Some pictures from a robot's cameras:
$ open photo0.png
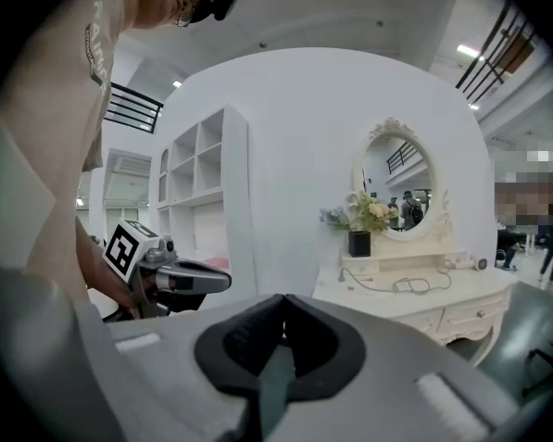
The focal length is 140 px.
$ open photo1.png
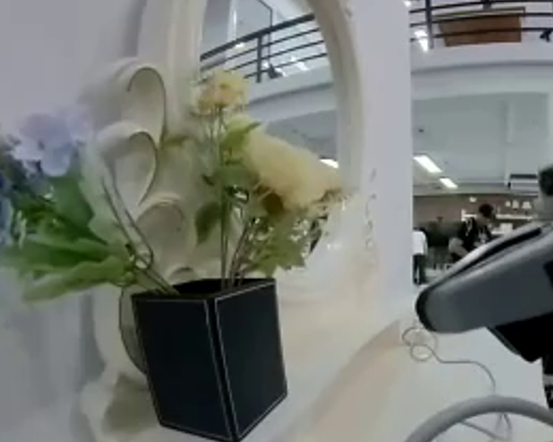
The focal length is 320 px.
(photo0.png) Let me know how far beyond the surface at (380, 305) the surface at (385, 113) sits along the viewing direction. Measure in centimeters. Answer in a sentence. The front-to-back separation from the surface at (380, 305) back to the surface at (385, 113) is 29.2 centimetres.
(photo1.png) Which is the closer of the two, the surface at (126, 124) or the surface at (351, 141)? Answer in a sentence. Looking at the surface at (126, 124) and the surface at (351, 141), what sits nearer the lens is the surface at (126, 124).
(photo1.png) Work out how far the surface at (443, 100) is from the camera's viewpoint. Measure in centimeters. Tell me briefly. The surface at (443, 100) is at a depth of 305.6 centimetres.
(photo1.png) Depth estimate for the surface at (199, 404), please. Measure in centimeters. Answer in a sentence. Relative to the camera, the surface at (199, 404) sits at a depth of 23.3 centimetres.
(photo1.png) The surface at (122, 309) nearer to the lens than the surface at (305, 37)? yes
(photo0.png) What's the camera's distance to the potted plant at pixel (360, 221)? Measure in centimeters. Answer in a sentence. The potted plant at pixel (360, 221) lies at roughly 69.9 centimetres from the camera.
